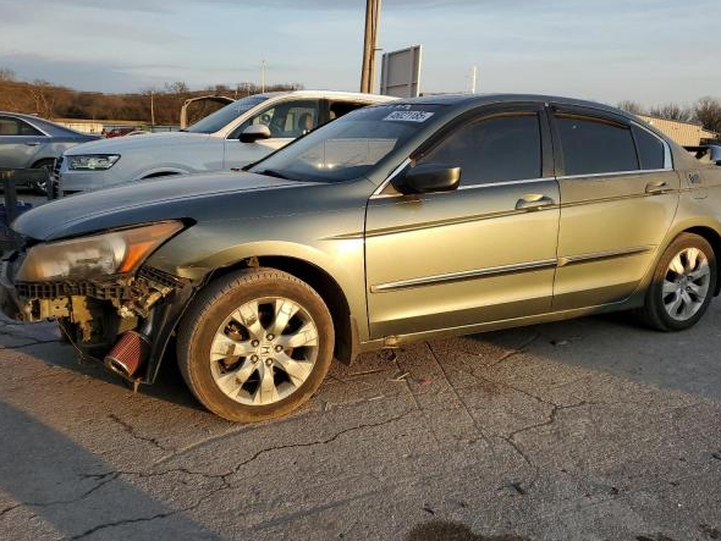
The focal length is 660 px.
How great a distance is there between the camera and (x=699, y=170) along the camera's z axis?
476 centimetres

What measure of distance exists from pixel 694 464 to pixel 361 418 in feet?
5.20

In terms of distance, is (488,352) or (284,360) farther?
(488,352)

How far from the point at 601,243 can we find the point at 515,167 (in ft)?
2.56

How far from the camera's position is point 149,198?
3.47 m

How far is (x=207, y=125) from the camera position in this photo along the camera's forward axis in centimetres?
784

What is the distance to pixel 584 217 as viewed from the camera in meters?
4.11

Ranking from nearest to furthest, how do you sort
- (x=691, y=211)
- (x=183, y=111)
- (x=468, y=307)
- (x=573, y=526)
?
(x=573, y=526)
(x=468, y=307)
(x=691, y=211)
(x=183, y=111)

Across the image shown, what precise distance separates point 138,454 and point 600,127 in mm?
3491

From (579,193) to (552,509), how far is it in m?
2.16

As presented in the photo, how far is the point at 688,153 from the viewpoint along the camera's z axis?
4.82 metres

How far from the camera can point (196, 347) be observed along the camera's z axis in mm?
3168

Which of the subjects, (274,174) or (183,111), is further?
(183,111)

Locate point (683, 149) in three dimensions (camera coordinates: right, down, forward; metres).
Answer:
(2.39, -0.90, 4.83)

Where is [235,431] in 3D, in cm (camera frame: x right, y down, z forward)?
(-62, 80, 327)

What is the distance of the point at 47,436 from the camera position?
10.4 ft

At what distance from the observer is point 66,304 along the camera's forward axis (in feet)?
10.5

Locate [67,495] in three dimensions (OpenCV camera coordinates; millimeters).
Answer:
(-1192, 916, 2691)

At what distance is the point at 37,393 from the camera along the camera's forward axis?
3.66 meters

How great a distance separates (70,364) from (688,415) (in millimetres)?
3603

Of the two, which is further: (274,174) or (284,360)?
(274,174)

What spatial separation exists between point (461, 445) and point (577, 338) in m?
1.96

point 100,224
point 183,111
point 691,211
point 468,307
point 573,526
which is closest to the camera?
point 573,526
